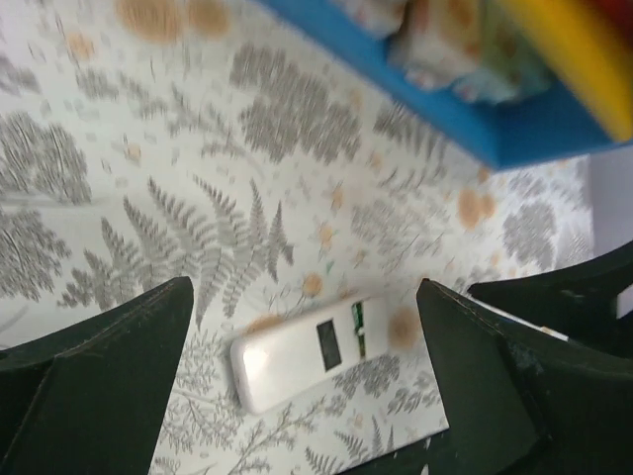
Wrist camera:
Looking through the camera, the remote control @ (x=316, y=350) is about 11.4in away.
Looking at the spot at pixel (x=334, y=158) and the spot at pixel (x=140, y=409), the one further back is the spot at pixel (x=334, y=158).
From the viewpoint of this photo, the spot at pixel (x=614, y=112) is 13.2in away.
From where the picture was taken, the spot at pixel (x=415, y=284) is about 15.1in away.
